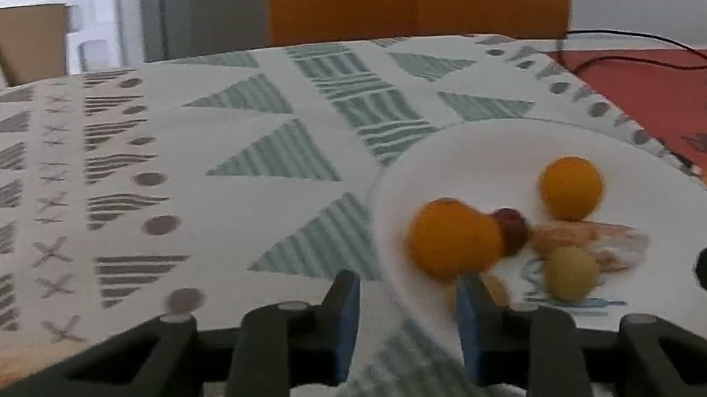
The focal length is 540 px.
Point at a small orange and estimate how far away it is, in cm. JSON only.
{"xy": [570, 186], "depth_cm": 29.2}
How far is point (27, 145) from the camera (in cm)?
30.4
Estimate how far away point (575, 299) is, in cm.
24.8
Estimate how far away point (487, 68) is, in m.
0.48
